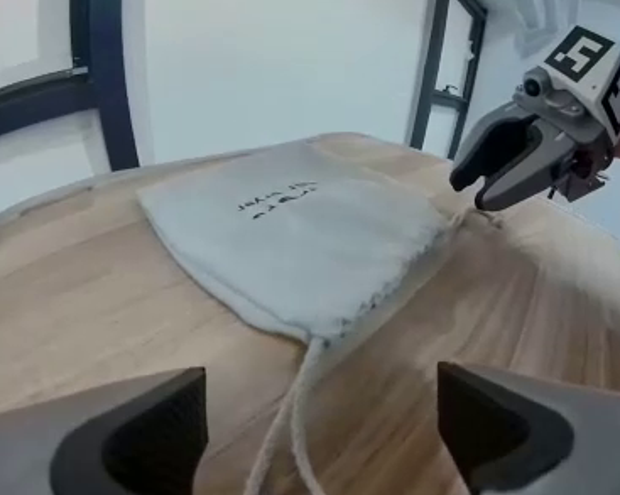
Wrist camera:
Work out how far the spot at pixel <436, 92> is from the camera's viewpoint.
147.2 centimetres.
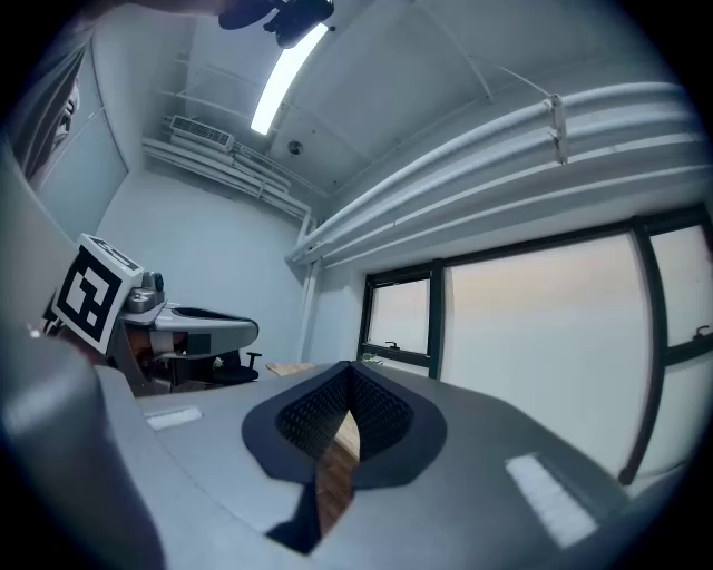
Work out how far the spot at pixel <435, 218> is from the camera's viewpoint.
121.0 centimetres.
